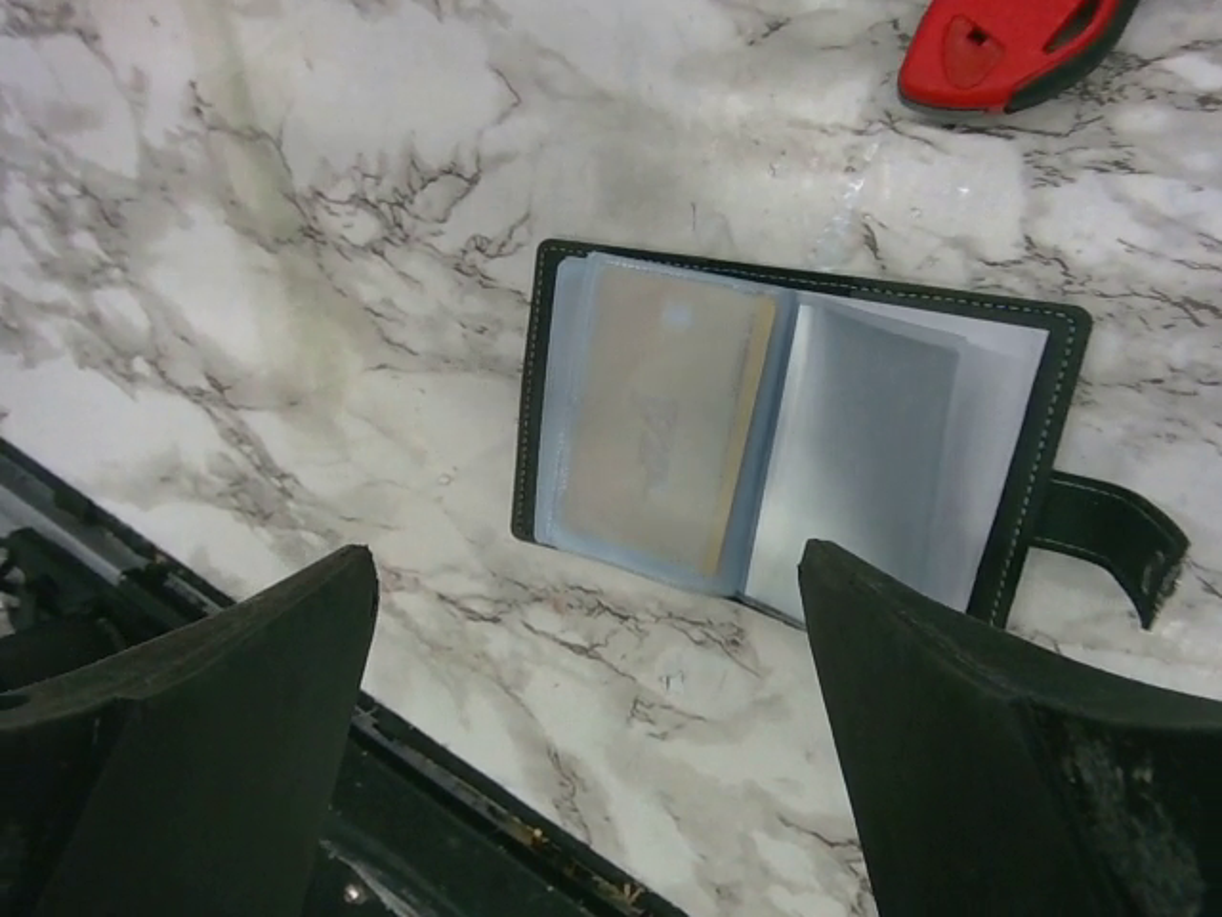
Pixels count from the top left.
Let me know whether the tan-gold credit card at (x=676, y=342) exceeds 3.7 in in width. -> no
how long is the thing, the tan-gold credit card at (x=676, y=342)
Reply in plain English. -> My estimate is 3.3 in.
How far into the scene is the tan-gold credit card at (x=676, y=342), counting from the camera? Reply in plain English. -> The tan-gold credit card at (x=676, y=342) sits about 8.7 in away.
